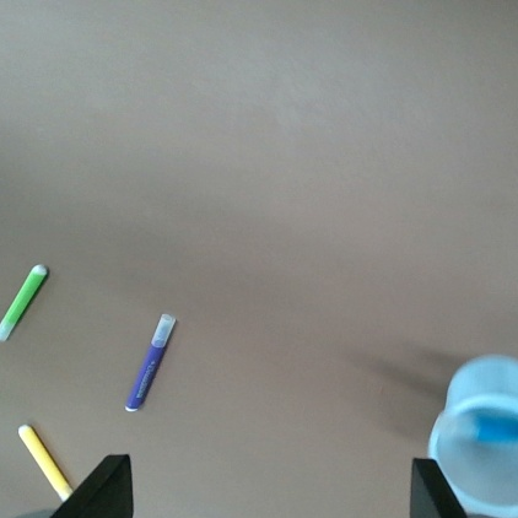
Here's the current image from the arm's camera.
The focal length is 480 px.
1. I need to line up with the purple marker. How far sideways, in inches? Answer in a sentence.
Lining my fingers up with the purple marker takes a sideways move of 5.6 inches left.
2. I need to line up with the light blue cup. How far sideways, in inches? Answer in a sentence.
Lining my fingers up with the light blue cup takes a sideways move of 7.0 inches right.
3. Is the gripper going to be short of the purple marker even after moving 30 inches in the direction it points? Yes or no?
No.
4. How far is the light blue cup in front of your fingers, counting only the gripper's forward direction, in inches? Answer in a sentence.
The axial distance from the jaws to the light blue cup is 9.2 inches.
